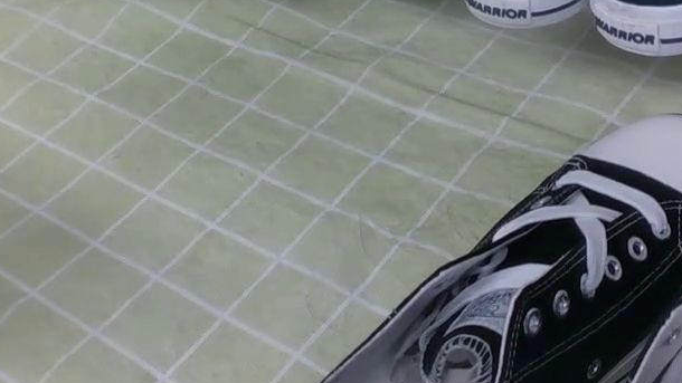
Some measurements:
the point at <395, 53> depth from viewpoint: 59.3 cm
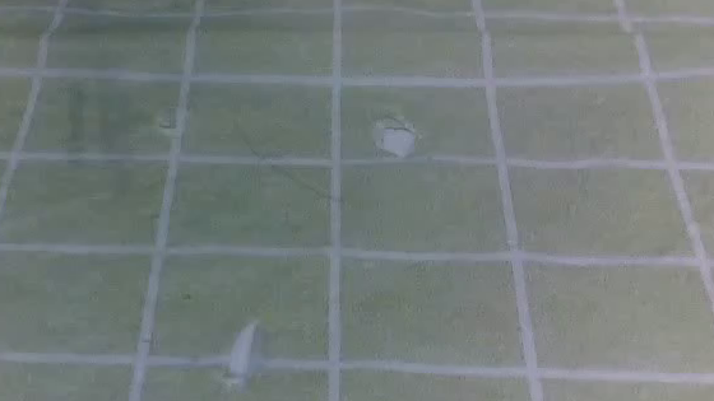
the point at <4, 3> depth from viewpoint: 39.5 cm
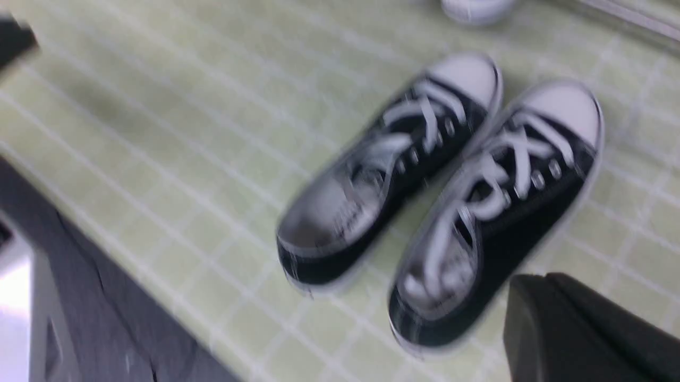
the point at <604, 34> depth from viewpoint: 49.0 cm
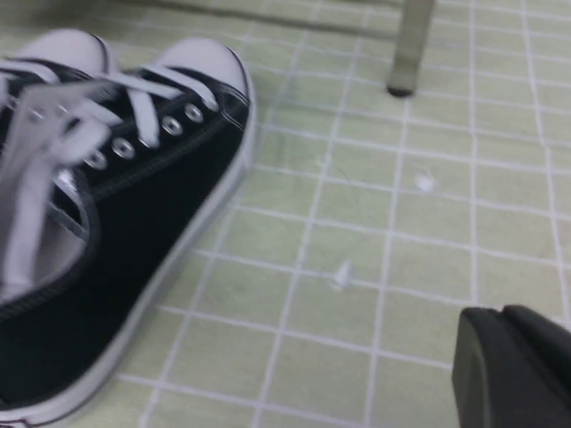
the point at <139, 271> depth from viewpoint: 25.5 cm
